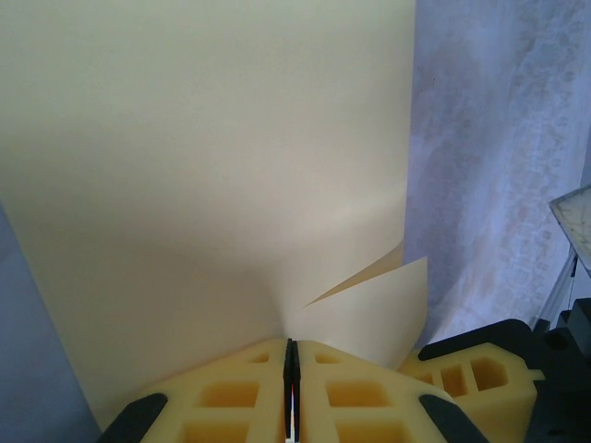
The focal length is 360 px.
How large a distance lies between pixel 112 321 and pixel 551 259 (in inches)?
18.00

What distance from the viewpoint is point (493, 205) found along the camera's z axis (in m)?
0.207

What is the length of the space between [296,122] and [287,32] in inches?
0.76

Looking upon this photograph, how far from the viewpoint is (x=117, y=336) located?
64 mm

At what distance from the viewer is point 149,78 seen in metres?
0.060

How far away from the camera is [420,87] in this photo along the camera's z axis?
12.4cm

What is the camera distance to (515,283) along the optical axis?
285mm

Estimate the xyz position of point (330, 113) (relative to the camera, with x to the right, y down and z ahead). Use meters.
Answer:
(0.010, -0.029, 0.094)

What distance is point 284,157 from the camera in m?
0.085

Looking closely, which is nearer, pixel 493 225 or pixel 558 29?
pixel 493 225

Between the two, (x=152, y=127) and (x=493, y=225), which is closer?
(x=152, y=127)

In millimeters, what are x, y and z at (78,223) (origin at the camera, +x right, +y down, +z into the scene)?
(-33, 0, 57)

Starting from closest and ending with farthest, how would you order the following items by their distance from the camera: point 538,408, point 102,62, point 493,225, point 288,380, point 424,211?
1. point 102,62
2. point 288,380
3. point 538,408
4. point 424,211
5. point 493,225

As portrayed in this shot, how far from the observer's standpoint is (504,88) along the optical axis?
0.185m

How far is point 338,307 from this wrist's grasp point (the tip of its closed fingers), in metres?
0.024

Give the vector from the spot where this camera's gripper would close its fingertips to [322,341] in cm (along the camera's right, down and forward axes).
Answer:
(0.9, 0.1, 1.5)

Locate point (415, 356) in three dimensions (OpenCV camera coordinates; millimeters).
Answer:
(50, 53, 144)

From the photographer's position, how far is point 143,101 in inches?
2.37

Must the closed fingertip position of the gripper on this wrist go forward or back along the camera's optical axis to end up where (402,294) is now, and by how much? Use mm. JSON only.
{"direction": "forward", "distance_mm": 47}

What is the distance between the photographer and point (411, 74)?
11.8cm

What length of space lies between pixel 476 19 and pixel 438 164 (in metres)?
0.062

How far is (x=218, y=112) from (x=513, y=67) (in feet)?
0.619

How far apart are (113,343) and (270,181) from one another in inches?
1.79

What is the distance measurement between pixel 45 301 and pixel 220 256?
32 millimetres

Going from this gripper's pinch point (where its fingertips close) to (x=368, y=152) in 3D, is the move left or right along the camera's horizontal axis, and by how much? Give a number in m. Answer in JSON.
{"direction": "right", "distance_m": 0.023}

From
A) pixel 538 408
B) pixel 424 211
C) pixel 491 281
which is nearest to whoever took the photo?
pixel 538 408

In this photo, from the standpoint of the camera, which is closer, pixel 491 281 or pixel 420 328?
pixel 420 328
